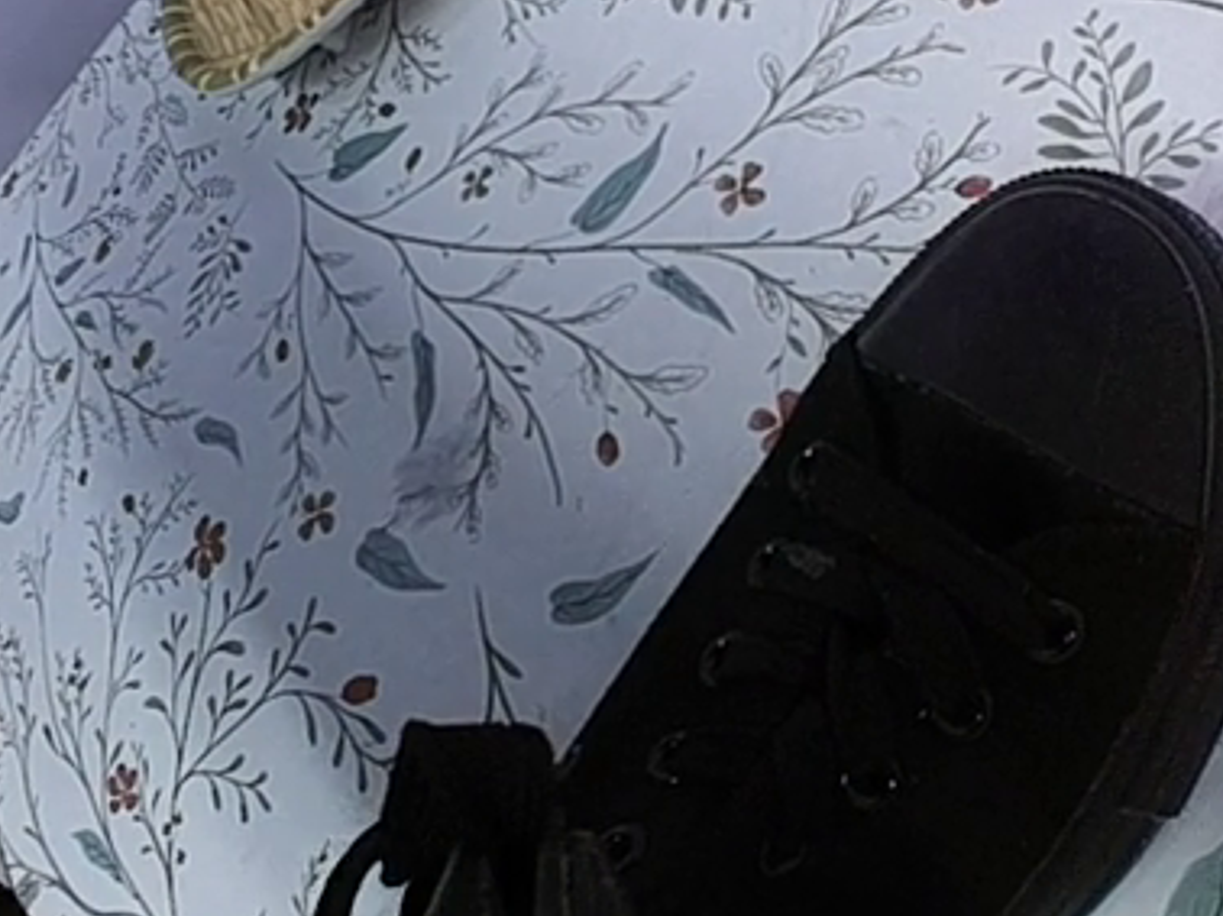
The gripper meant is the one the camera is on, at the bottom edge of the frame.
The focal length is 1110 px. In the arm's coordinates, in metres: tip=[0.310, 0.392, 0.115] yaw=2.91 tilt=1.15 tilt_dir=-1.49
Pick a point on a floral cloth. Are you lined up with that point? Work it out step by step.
Floral cloth: pixel (347, 390)
Spot straight below the gripper: (794, 897)
Gap right in the image: about -0.129 m
Gap up in the image: about 0.149 m
Image right, in the arm's axes = (cos(yaw), sin(yaw)) = (cos(2.91), sin(2.91)) = (-0.973, 0.230)
Image up, in the arm's axes = (-sin(yaw), cos(yaw)) = (-0.230, -0.973)
Move = gap right * image right + gap up * image up = -0.129 * (-0.973, 0.230) + 0.149 * (-0.230, -0.973) = (0.091, -0.175) m
Target = tip + move = (0.310, 0.392) + (0.091, -0.175) = (0.401, 0.217) m
Distance to move = sqrt(0.091^2 + (-0.175)^2) = 0.197 m
Lined up (within 0.02 m)? 0.197 >= 0.02, so no
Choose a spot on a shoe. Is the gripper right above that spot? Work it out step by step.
Shoe: pixel (936, 681)
Spot straight below the gripper: (794, 897)
Gap right in the image: about 0.026 m
Gap up in the image: about 0.027 m
Image right, in the arm's axes = (cos(yaw), sin(yaw)) = (cos(2.91), sin(2.91)) = (-0.973, 0.230)
Image up, in the arm's axes = (-sin(yaw), cos(yaw)) = (-0.230, -0.973)
Move = gap right * image right + gap up * image up = 0.026 * (-0.973, 0.230) + 0.027 * (-0.230, -0.973) = (-0.032, -0.020) m
Target = tip + move = (0.310, 0.392) + (-0.032, -0.020) = (0.278, 0.372) m
Distance to move = sqrt((-0.032)^2 + (-0.020)^2) = 0.038 m
Lined up (within 0.02 m)? 0.038 >= 0.02, so no
